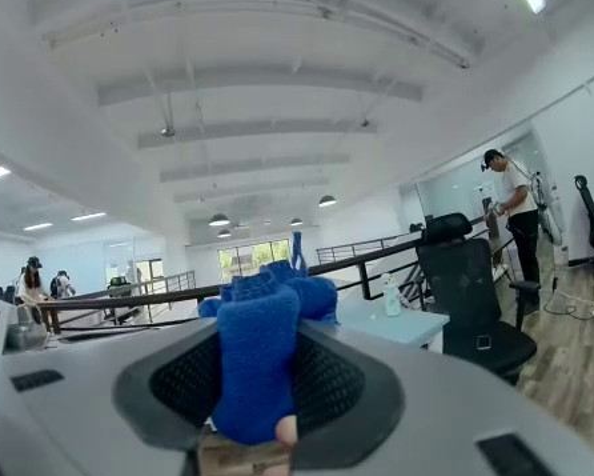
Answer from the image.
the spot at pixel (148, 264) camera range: 4.8 metres
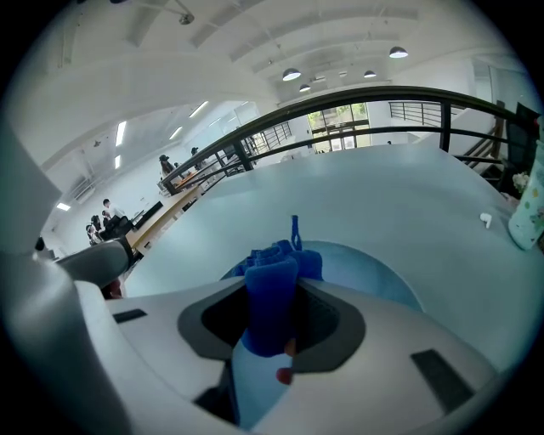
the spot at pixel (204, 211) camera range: 0.5 metres
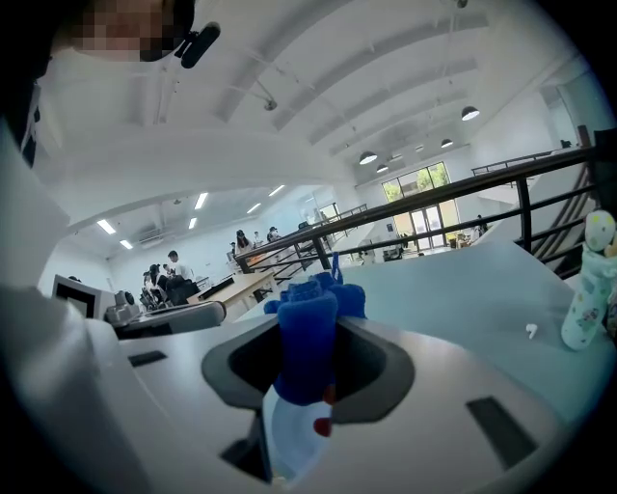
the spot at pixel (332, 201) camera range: 5.7 metres
